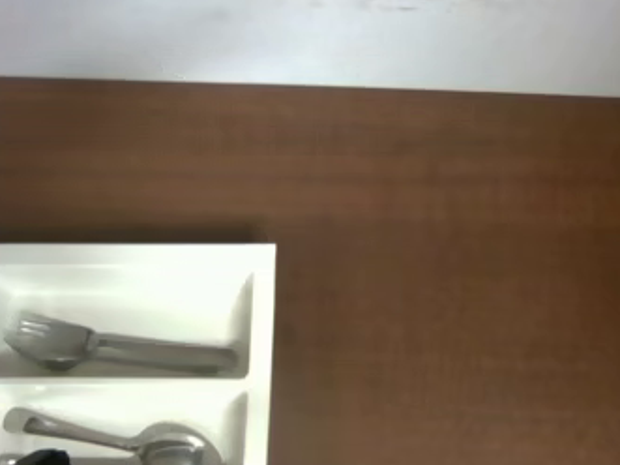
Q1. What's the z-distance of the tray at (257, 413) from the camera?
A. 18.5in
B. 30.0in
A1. A. 18.5in

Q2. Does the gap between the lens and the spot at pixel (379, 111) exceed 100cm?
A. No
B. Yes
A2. A. No

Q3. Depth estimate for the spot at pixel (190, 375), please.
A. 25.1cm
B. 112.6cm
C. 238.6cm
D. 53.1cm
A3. D. 53.1cm

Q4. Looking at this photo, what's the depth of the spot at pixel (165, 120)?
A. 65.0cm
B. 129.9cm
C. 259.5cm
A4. A. 65.0cm

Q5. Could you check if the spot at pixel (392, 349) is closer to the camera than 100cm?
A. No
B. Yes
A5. B. Yes

